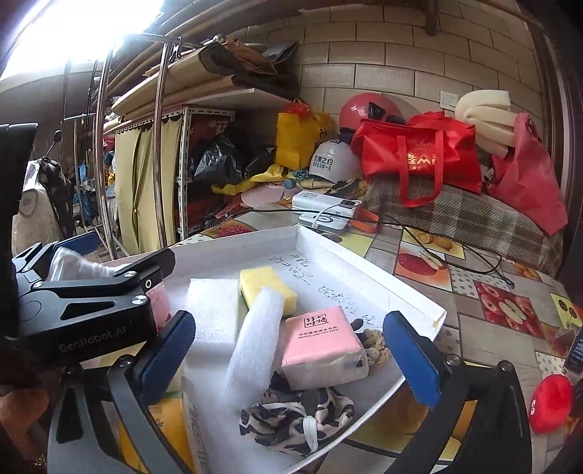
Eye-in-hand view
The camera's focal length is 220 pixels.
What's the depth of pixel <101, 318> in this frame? 6.0 cm
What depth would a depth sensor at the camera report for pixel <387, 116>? 61.2 cm
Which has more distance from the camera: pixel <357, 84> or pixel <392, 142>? pixel <357, 84>
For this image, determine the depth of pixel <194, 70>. 50.1 cm
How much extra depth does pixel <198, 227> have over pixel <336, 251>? 75.1 cm
